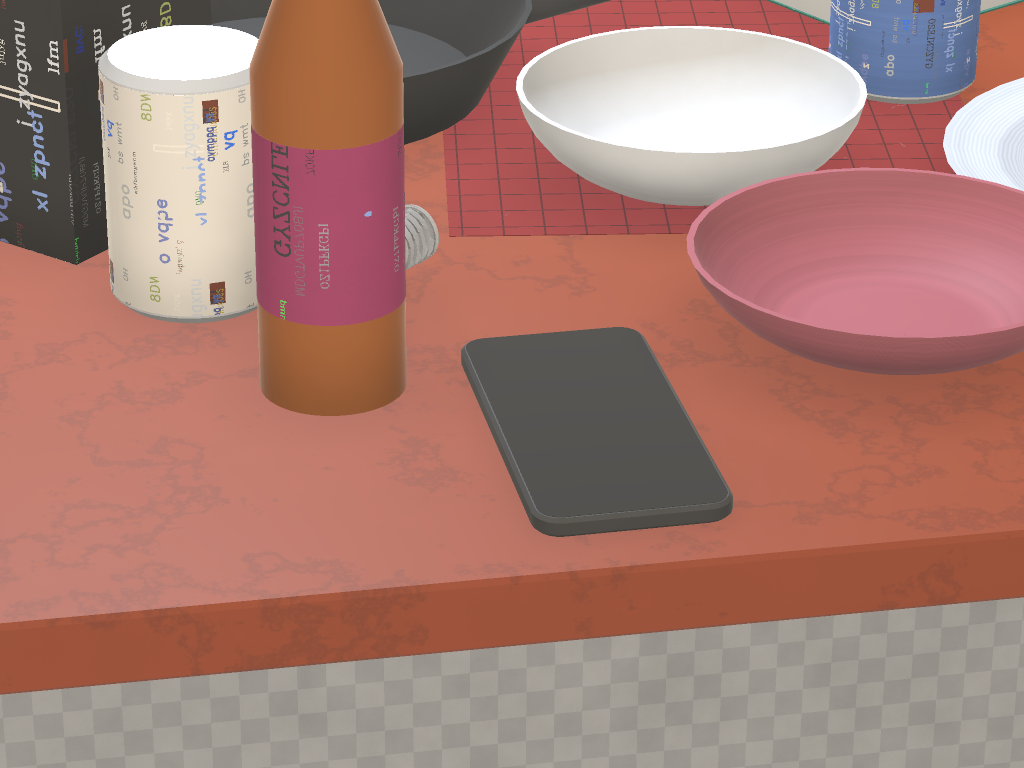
> Let me know the depth of the phone at pixel (593, 432).
A) 1.98 m
B) 1.27 m
B
> How far into the scene is the can at pixel (180, 172), counting from the camera?
A) 0.67 m
B) 0.33 m
C) 1.35 m
C
> From where this photo was taken, how far away is the bowl at pixel (689, 109)?
A) 1.57 m
B) 0.77 m
C) 3.21 m
A
> does the spot at pixel (675, 564) sit closer to the lens than the spot at pixel (418, 732) does
A) Yes
B) No
A
> The spot at pixel (329, 197) nearer to the lens than the spot at pixel (256, 27)?
A) Yes
B) No
A
> The spot at pixel (317, 123) nearer to the lens than the spot at pixel (710, 42)?
A) Yes
B) No
A
> I want to know how far the spot at pixel (624, 363) is from the camera.
A) 0.53 m
B) 1.33 m
C) 0.84 m
B
